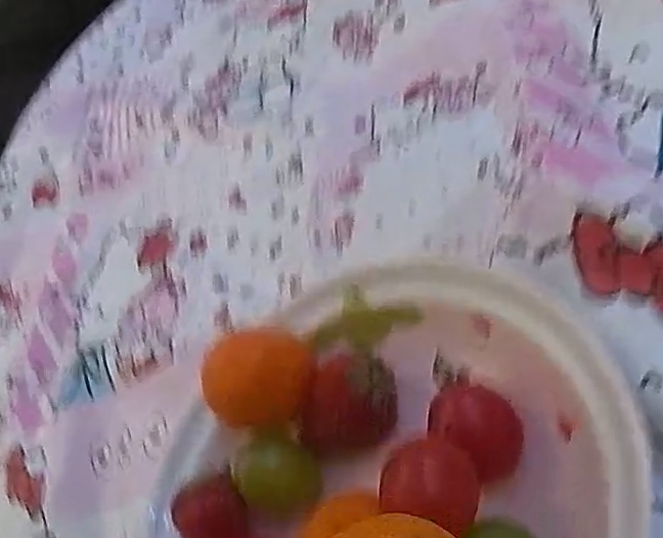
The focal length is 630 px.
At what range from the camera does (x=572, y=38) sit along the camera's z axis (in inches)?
10.31

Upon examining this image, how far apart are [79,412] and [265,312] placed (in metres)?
0.126

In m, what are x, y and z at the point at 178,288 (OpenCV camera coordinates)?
(-0.079, 0.008, 0.321)

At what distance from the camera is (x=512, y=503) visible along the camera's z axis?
0.596 ft

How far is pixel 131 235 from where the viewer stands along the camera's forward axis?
0.393 m

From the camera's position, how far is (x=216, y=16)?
53.3 cm

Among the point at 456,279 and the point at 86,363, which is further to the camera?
the point at 86,363

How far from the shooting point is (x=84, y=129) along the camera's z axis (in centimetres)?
48.4

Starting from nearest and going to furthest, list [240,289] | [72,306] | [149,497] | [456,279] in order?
[456,279], [149,497], [240,289], [72,306]

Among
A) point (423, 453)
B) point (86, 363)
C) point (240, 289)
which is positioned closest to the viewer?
point (423, 453)

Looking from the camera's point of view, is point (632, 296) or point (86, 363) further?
point (86, 363)

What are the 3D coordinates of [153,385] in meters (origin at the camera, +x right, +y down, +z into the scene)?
(-0.086, 0.053, 0.293)

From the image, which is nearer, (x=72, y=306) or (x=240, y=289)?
(x=240, y=289)

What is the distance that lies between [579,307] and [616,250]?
2.3cm

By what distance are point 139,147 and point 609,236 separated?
35.2cm

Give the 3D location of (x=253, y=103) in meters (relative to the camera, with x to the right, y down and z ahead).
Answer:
(-0.051, -0.108, 0.397)

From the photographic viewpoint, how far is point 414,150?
279 mm

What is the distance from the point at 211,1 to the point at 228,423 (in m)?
0.477

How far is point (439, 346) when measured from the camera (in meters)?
0.225

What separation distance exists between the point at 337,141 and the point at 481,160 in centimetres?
9.8

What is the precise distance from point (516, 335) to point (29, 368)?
11.74 inches

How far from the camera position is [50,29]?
28.74 inches

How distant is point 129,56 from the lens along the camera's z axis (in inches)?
21.17
